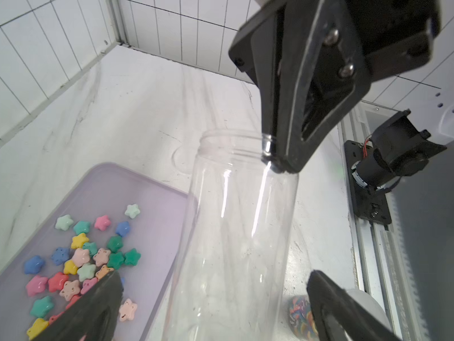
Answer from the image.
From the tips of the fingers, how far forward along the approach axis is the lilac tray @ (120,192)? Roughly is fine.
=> 0.23 m
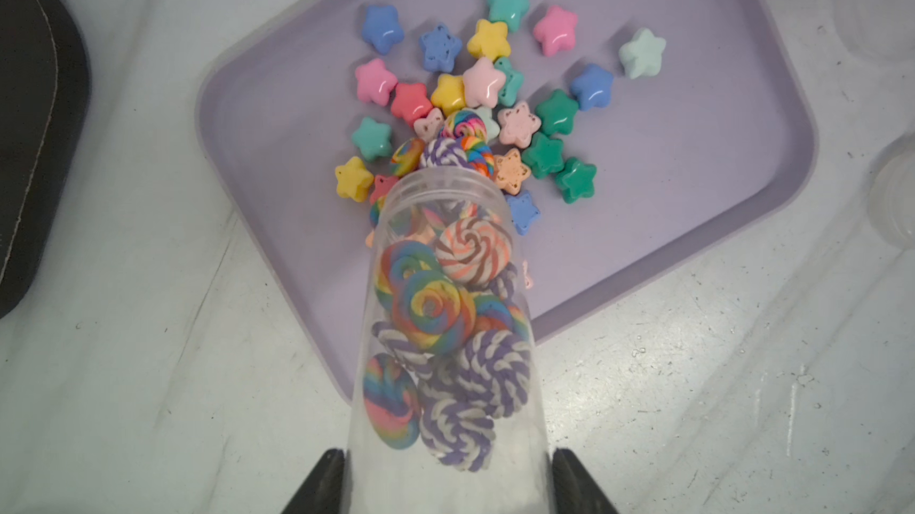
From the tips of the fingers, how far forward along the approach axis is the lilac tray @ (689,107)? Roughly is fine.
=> 0.16 m
